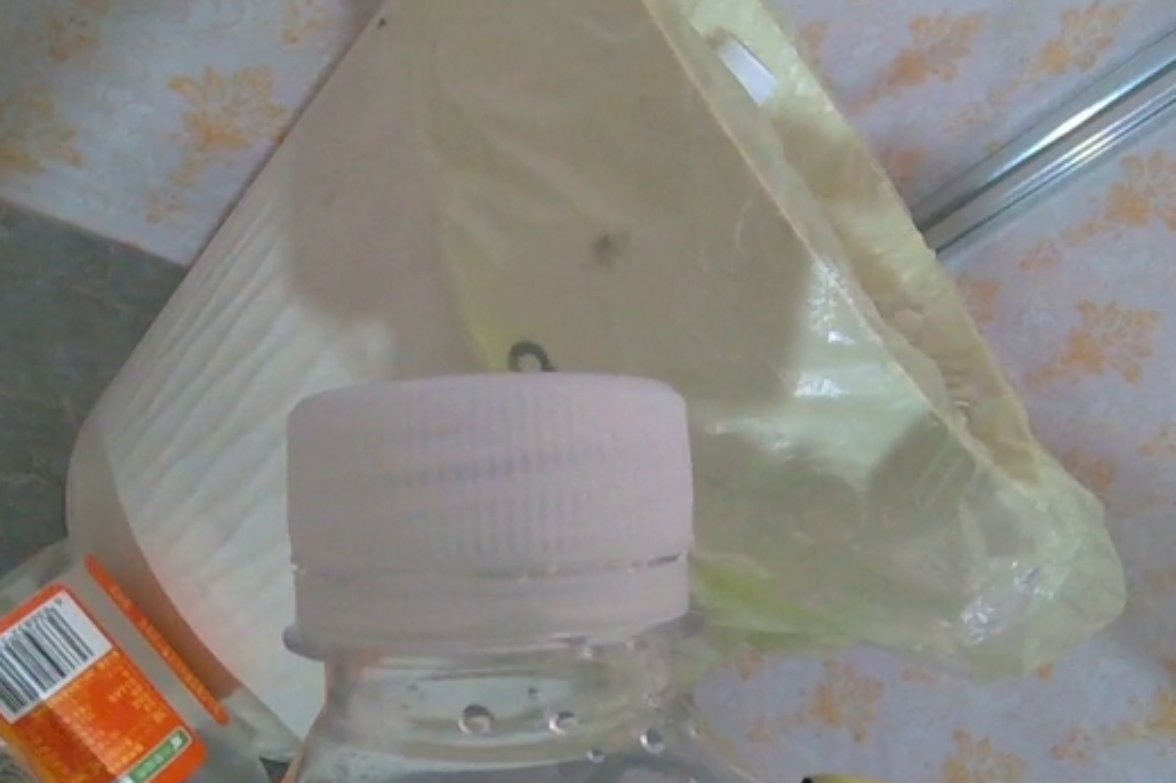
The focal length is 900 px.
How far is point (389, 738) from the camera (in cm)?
6.8
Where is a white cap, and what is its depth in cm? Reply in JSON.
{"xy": [498, 507], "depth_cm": 6.9}
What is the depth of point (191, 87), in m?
0.398
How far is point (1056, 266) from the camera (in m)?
0.580
